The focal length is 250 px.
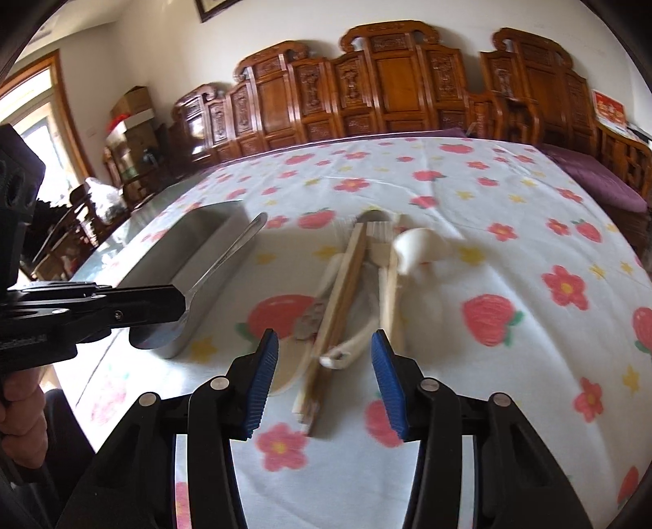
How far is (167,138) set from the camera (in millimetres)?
1569

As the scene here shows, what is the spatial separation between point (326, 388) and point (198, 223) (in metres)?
0.31

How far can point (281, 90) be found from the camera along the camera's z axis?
3.743 feet

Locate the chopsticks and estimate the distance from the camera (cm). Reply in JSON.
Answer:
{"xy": [342, 293], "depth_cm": 20.1}

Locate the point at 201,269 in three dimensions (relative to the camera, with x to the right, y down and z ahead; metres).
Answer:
(-0.122, -0.005, 0.228)

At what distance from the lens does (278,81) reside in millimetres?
1111

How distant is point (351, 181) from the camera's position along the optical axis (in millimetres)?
394

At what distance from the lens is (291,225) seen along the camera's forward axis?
32.6 cm

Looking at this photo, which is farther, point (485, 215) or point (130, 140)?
point (130, 140)

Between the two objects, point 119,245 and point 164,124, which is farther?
point 164,124

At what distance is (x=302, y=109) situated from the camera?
116.8 centimetres

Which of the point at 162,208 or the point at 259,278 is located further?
the point at 162,208

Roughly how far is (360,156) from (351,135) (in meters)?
0.83

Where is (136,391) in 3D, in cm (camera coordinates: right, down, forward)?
(-18.4, 11.5, 17.5)

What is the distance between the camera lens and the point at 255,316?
0.22 meters

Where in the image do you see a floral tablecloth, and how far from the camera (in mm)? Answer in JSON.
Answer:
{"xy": [488, 203], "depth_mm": 269}

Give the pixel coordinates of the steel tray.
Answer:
(195, 243)

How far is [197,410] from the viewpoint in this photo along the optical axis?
0.06 meters

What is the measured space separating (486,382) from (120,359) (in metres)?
0.36

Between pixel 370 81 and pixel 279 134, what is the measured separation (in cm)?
60.4
